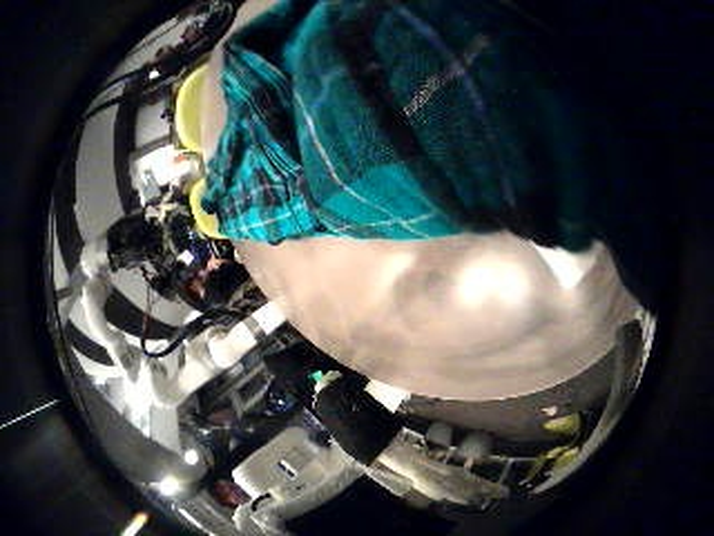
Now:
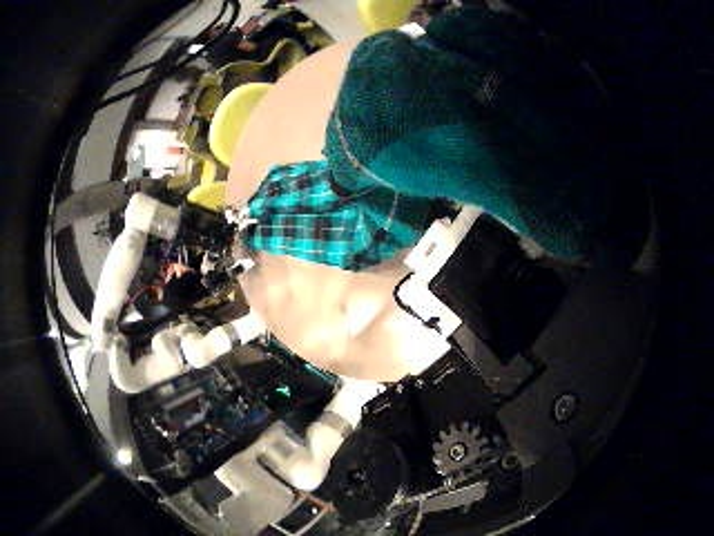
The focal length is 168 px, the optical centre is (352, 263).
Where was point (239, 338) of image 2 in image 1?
[262, 329]
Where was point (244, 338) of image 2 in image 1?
[267, 328]
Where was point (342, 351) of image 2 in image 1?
[355, 353]
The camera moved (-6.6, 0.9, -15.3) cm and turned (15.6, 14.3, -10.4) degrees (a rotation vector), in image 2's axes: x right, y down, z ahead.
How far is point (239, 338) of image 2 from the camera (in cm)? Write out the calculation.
Same point in image 1: (262, 329)
Lens distortion: too large to triangulate
Estimated depth ≈ 49.9 cm
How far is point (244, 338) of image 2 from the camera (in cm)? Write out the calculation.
Same point in image 1: (267, 328)
Lens distortion: too large to triangulate
Estimated depth ≈ 51.5 cm
